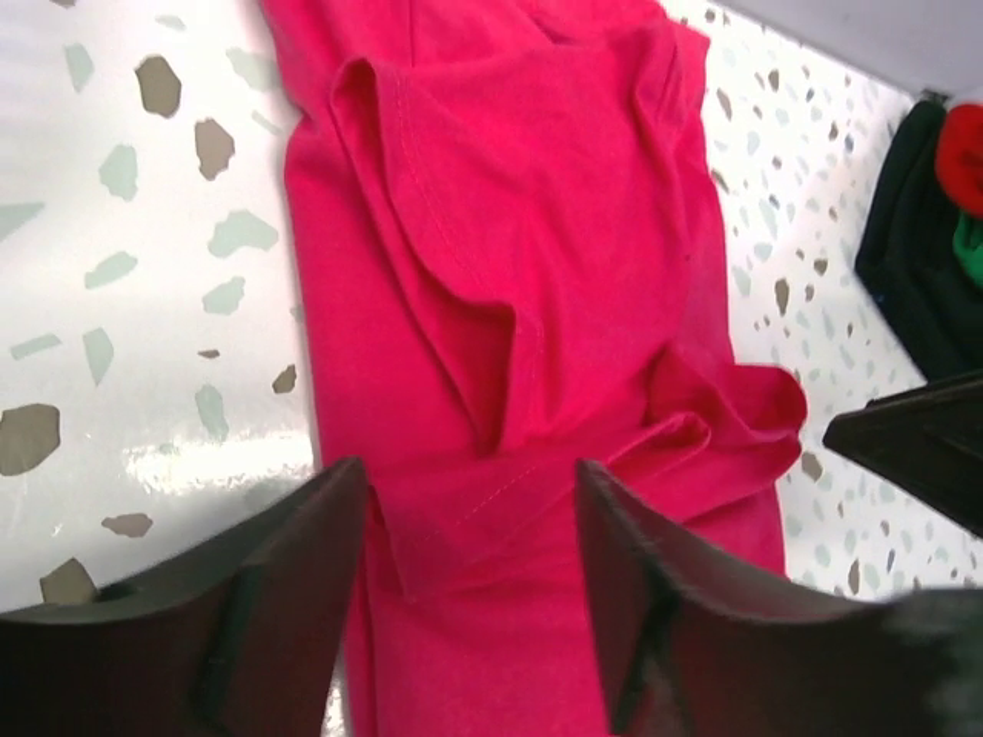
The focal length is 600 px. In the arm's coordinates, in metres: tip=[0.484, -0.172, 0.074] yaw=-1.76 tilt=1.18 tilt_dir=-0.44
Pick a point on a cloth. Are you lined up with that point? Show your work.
Cloth: at (503, 195)
Spot straight below the gripper: (391, 486)
Offset right in the image ~ 0.041 m
Offset up in the image ~ 0.117 m
Image right, in the arm's axes = (cos(yaw), sin(yaw)) = (cos(-1.76), sin(-1.76)) = (-0.188, -0.982)
Image up, in the arm's axes = (-sin(yaw), cos(yaw)) = (0.982, -0.188)
Move = offset right * image right + offset up * image up = 0.041 * (-0.188, -0.982) + 0.117 * (0.982, -0.188) = (0.107, -0.062) m
New position = tip + move = (0.484, -0.172) + (0.107, -0.062) = (0.591, -0.234) m
Distance to move = sqrt(0.107**2 + (-0.062)**2) = 0.124 m
Lined up (within 0.02 m)? 0.124 >= 0.02, so no
